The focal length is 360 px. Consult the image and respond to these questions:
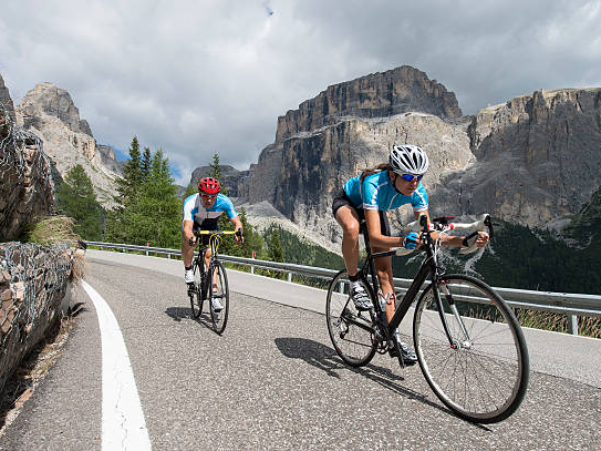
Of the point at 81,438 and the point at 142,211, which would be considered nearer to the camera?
the point at 81,438

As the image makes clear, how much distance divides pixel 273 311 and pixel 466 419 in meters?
4.16

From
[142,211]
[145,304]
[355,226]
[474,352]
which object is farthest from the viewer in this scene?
[142,211]

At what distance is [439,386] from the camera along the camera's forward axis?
2.80 metres

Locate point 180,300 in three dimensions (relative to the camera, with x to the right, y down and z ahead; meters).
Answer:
(-2.38, 1.50, 7.24)

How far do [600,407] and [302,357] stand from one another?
2423 millimetres

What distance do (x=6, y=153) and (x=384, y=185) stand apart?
3.12 metres

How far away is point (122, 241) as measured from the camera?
3774 cm

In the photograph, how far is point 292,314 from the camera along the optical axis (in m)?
6.13

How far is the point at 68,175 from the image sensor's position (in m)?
50.4

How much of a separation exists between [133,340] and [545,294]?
5707 mm

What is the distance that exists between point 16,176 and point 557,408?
15.6ft

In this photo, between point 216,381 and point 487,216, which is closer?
point 487,216

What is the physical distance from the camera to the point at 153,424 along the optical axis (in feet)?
7.53

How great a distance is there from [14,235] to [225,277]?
2364 mm

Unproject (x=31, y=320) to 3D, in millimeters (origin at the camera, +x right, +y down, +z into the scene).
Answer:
(-2221, 786, 3011)

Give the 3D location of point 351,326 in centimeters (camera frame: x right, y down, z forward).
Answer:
(52, 102, 370)

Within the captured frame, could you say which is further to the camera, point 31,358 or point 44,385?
point 31,358

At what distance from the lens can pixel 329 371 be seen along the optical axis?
3.36 meters

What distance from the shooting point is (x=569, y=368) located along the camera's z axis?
356 cm

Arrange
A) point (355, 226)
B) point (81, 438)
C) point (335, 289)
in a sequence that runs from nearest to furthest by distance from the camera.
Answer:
point (81, 438), point (355, 226), point (335, 289)

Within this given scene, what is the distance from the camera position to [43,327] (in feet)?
12.1

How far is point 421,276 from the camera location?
9.50 ft
